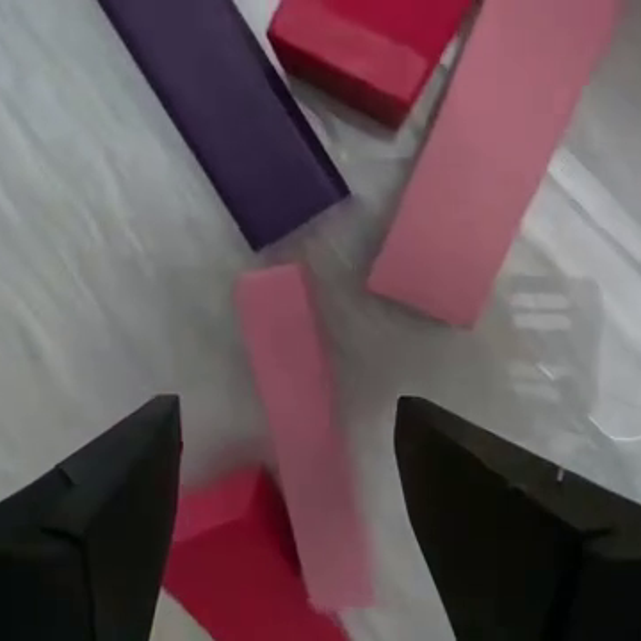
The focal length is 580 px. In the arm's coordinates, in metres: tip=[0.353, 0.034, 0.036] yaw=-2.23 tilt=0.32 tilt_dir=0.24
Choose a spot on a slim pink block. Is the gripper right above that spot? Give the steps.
Slim pink block: at (292, 419)
Going straight down, the gripper lands at: (304, 398)
Offset right in the image: about -0.003 m
Offset up in the image: about -0.005 m
Image right, in the arm's axes = (cos(yaw), sin(yaw)) = (cos(-2.23), sin(-2.23)) = (-0.612, -0.790)
Image up, in the arm's axes = (-sin(yaw), cos(yaw)) = (0.790, -0.612)
Move = offset right * image right + offset up * image up = -0.003 * (-0.612, -0.790) + (-0.005) * (0.790, -0.612) = (-0.002, 0.005) m
Target = tip + move = (0.353, 0.034) + (-0.002, 0.005) = (0.351, 0.039) m
Length of the move = sqrt((-0.002)^2 + 0.005^2) = 0.005 m
Lined up (within 0.02 m)? 0.005 < 0.02, so yes
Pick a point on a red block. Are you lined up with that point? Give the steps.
Red block: at (232, 561)
Going straight down, the gripper lands at: (304, 398)
Offset right in the image: about -0.017 m
Offset up in the image: about -0.042 m
Image right, in the arm's axes = (cos(yaw), sin(yaw)) = (cos(-2.23), sin(-2.23)) = (-0.612, -0.790)
Image up, in the arm's axes = (-sin(yaw), cos(yaw)) = (0.790, -0.612)
Move = offset right * image right + offset up * image up = -0.017 * (-0.612, -0.790) + (-0.042) * (0.790, -0.612) = (-0.023, 0.039) m
Target = tip + move = (0.353, 0.034) + (-0.023, 0.039) = (0.330, 0.073) m
Length of the move = sqrt((-0.023)^2 + 0.039^2) = 0.045 m
Lined up (within 0.02 m)? 0.045 >= 0.02, so no
